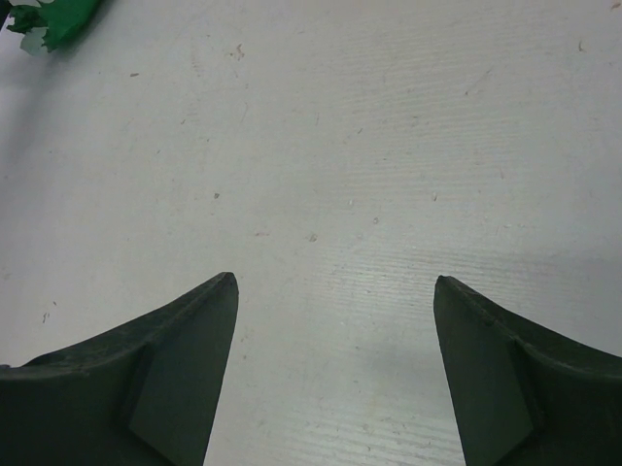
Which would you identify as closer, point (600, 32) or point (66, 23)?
point (600, 32)

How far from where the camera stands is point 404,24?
284 mm

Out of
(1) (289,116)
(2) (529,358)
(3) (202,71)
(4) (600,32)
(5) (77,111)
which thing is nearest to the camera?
(2) (529,358)

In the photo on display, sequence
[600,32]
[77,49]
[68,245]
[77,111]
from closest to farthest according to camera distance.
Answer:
[600,32] < [68,245] < [77,111] < [77,49]

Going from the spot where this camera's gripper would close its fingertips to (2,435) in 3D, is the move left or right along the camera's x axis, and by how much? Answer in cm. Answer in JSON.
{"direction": "left", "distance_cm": 4.6}

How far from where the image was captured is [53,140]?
45.6 centimetres

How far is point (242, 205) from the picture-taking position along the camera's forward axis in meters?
0.310

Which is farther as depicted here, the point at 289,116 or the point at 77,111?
the point at 77,111

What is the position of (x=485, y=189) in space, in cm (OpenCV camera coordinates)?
(9.8, -2.4, 22.9)

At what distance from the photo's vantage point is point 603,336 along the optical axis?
0.185 metres

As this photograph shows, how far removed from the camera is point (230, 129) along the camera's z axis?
0.336 m

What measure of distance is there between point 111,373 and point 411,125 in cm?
23.2

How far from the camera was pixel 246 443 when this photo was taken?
26.0 cm

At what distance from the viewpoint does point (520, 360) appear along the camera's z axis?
0.248 ft

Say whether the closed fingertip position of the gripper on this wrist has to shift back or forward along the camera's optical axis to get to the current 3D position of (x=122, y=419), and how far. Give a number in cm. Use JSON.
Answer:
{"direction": "back", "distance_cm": 7.5}

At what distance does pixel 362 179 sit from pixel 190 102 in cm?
18.7

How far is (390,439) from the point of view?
0.721 feet

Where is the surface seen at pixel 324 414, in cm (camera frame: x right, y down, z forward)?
(0.8, 10.4, 24.1)

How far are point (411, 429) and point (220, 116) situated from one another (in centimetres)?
26.7

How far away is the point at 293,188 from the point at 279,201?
1.4cm

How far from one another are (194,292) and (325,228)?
0.155 meters

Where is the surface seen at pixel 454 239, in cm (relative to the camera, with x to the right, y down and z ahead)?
(8.0, 0.4, 23.0)

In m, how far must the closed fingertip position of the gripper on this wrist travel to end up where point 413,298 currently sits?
0.099

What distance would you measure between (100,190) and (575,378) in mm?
412

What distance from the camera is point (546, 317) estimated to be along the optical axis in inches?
7.81

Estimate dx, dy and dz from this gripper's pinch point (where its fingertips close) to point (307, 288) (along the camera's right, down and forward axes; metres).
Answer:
(-0.010, 0.017, 0.118)

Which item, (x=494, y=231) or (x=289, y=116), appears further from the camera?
(x=289, y=116)
